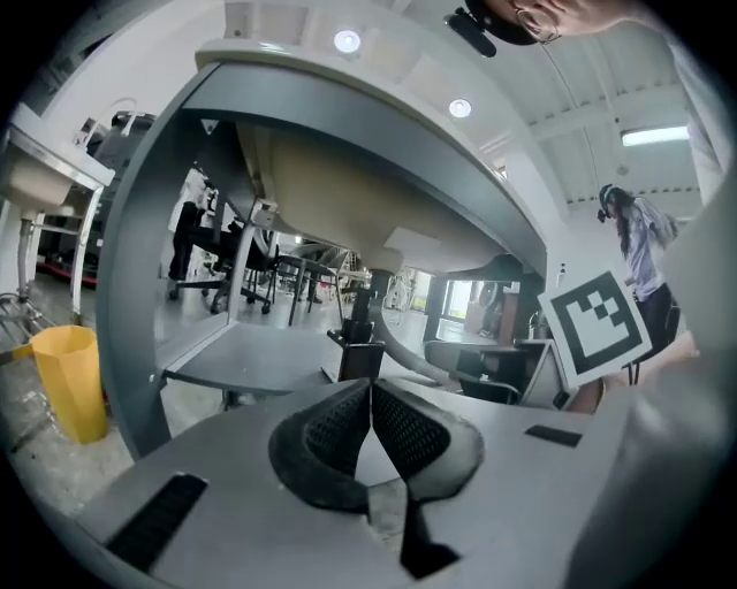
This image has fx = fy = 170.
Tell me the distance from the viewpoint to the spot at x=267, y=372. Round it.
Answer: 22 centimeters
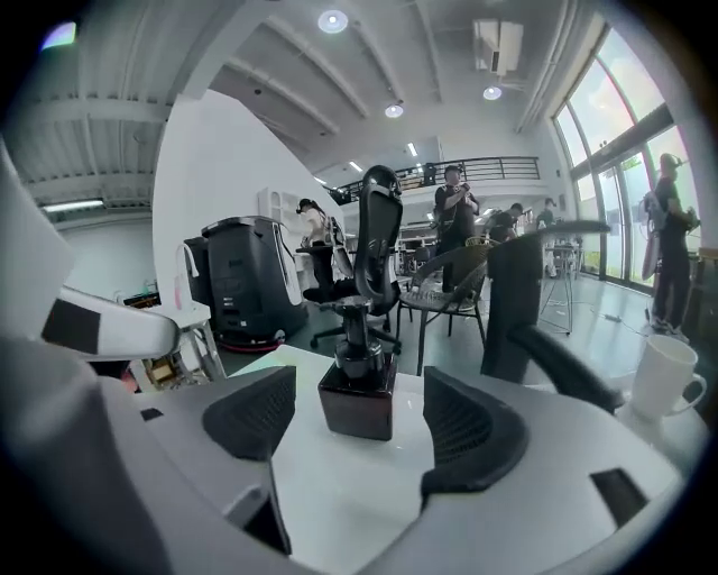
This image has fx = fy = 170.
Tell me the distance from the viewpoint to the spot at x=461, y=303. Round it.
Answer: 68 centimeters
